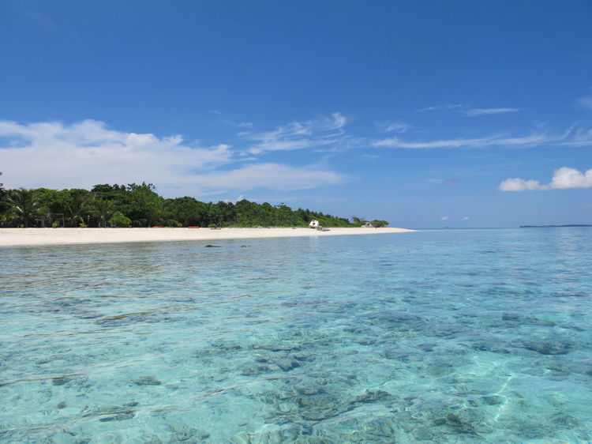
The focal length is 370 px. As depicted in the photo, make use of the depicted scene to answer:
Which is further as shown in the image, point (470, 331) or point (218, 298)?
point (218, 298)

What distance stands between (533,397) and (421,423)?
4.84 ft

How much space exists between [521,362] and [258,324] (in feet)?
13.8

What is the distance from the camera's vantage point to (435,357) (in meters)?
5.11

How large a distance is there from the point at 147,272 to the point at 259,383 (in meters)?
11.9

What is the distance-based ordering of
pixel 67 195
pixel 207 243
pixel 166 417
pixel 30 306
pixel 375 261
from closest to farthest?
pixel 166 417 → pixel 30 306 → pixel 375 261 → pixel 207 243 → pixel 67 195

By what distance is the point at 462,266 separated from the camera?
671 inches

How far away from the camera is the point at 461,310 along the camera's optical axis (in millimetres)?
7953

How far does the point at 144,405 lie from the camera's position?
3715 millimetres

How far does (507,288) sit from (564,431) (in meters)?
8.53

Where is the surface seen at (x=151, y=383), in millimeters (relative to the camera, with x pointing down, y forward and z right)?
(1882, 4273, -1689)

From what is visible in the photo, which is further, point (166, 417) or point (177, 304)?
point (177, 304)

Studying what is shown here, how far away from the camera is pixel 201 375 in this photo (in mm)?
4516

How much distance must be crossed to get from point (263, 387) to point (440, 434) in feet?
6.16

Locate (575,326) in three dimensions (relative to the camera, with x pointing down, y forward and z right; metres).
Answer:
(1.89, 6.63, 5.06)

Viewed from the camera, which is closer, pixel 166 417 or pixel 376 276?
pixel 166 417

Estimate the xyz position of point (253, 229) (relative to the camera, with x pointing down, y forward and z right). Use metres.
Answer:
(1.60, 78.00, -8.99)

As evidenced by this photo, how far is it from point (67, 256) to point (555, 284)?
2460cm

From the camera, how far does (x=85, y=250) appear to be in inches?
1118

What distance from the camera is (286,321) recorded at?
702cm

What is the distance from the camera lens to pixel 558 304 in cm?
856

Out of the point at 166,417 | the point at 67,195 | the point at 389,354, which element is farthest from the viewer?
the point at 67,195

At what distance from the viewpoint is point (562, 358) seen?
16.7ft
